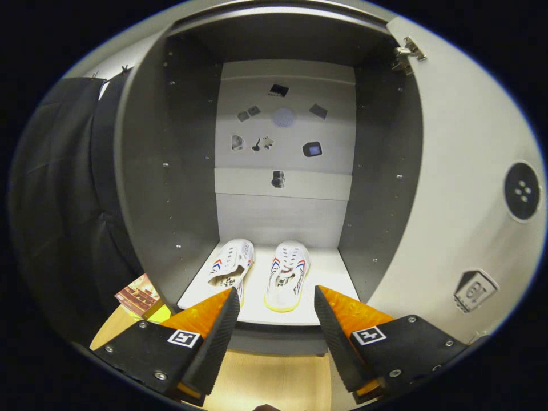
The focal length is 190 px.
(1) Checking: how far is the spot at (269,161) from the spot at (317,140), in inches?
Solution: 5.2
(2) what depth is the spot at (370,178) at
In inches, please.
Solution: 12.7
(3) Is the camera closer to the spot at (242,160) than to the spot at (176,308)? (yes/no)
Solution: no
